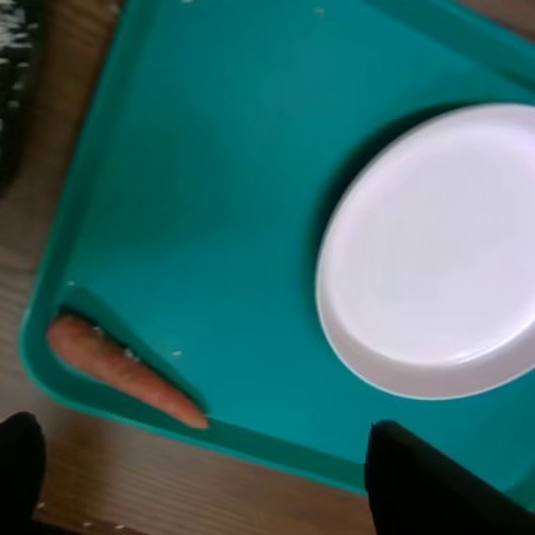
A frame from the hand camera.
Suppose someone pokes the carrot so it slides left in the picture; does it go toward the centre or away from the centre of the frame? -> Away from the centre.
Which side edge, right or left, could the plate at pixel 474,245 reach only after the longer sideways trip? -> Left.
